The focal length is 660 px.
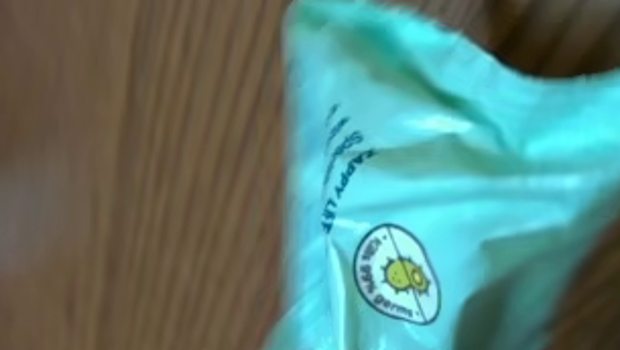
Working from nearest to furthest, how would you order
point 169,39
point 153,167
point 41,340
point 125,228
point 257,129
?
point 257,129 → point 169,39 → point 153,167 → point 125,228 → point 41,340

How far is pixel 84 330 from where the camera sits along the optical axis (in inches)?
13.34

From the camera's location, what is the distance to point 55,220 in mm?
332

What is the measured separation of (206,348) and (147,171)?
7.5 cm

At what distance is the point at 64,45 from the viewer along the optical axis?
291 millimetres

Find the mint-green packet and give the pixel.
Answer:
[427,237]

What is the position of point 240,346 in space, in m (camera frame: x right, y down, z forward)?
(-0.026, 0.066, 0.257)

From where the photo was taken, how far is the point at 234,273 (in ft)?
0.82

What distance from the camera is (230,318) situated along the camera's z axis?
258mm

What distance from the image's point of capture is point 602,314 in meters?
0.16

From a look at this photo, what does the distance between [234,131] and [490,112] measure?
0.13 m

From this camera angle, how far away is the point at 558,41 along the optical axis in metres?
0.15

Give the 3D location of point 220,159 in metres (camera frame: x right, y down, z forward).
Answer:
(-0.031, -0.005, 0.240)

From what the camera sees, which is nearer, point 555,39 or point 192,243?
point 555,39

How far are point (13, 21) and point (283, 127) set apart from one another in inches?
6.66

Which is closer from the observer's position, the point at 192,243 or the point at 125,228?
the point at 192,243

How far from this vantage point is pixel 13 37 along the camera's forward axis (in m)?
0.32

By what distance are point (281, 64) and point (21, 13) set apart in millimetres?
159
